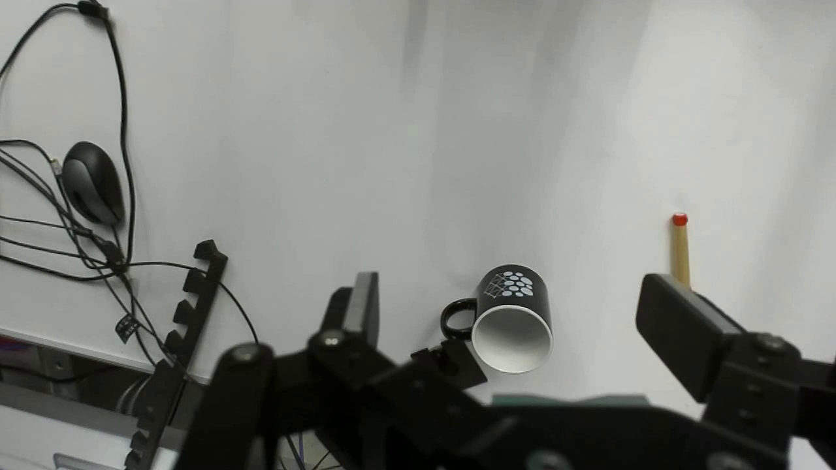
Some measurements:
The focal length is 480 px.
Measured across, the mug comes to 10.5 centimeters.
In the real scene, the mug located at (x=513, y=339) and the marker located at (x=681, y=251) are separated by 20.9 centimeters, point to point.
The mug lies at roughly 52.0 centimeters from the camera.
